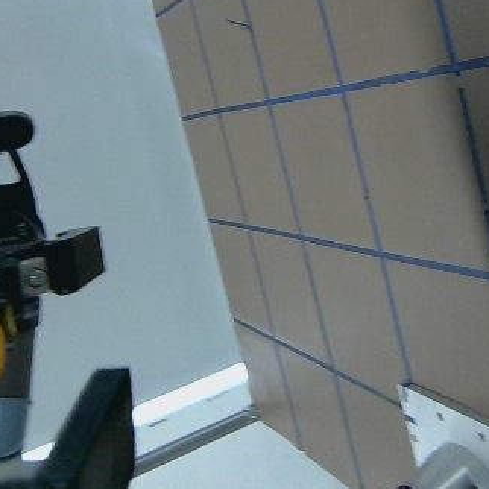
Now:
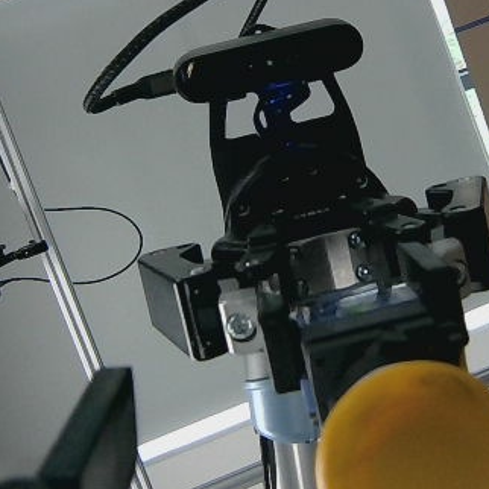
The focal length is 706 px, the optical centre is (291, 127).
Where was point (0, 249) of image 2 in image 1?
out of view
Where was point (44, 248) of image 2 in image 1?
out of view
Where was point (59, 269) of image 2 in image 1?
out of view
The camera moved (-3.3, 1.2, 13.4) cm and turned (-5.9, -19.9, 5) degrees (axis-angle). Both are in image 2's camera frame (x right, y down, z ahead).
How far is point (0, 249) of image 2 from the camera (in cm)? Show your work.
In image 1: out of view, so can't triangulate
Depth by eye ≈ 140.3 cm
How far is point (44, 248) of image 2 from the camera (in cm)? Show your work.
In image 1: out of view, so can't triangulate
Depth by eye ≈ 137.2 cm
